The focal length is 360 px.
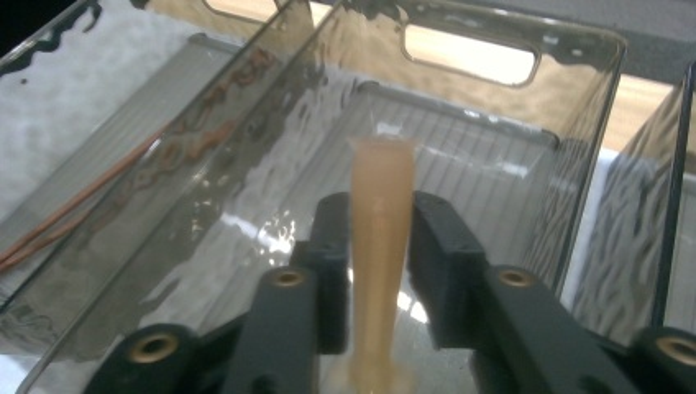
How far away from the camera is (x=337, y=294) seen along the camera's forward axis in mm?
72

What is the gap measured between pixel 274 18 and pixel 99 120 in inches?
7.29

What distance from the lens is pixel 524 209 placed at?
0.706 feet

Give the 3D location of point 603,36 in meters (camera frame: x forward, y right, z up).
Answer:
(0.174, 0.126, 0.079)

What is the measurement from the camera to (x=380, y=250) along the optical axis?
0.279ft

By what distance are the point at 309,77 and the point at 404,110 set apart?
7.9 centimetres

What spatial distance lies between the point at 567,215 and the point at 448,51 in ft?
0.440

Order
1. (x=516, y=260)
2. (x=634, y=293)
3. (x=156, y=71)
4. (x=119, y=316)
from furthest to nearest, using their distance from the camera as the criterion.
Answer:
1. (x=156, y=71)
2. (x=516, y=260)
3. (x=119, y=316)
4. (x=634, y=293)

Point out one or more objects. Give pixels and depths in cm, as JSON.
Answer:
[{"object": "pale handle", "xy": [381, 247], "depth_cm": 8.5}]

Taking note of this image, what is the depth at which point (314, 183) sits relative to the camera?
9.53 inches

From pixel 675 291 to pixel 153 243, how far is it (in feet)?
0.833

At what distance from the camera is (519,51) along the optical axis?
0.202 m

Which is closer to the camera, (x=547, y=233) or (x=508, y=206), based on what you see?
(x=547, y=233)

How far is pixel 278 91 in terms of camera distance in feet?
0.646

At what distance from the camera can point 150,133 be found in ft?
0.935

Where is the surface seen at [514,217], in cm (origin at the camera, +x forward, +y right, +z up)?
(21.3, 10.0, -1.2)

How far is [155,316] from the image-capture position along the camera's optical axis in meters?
0.169

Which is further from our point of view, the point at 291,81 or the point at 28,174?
the point at 28,174
